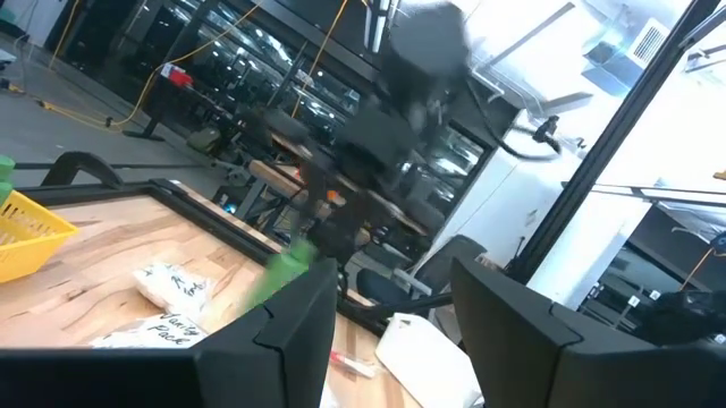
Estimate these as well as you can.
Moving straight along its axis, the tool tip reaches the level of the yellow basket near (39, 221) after 25 centimeters.
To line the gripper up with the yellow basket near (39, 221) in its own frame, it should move 34 centimeters left and 8 centimeters down.
